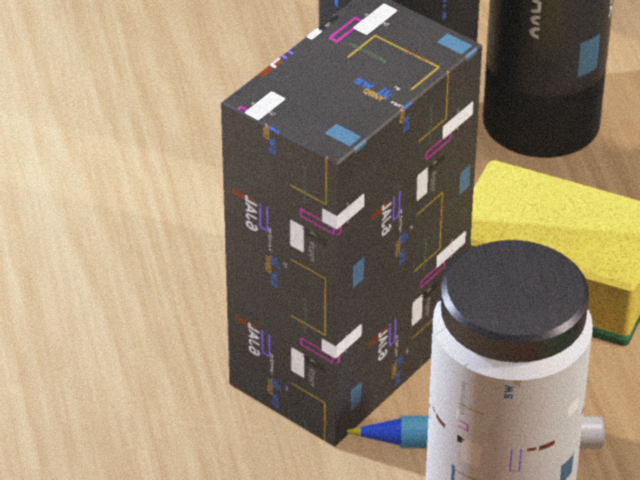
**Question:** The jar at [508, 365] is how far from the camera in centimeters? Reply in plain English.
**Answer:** About 98.8 cm.

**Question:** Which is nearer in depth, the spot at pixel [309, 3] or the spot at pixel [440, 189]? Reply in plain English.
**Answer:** It looks like the spot at pixel [440, 189] is nearer.

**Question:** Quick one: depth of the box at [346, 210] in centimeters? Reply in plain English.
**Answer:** It's roughly 104.4 cm from the lens.

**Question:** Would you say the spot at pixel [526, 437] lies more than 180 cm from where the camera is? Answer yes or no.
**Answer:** no

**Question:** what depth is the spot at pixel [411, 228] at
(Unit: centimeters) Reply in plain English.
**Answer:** 109.9 cm, roughly.

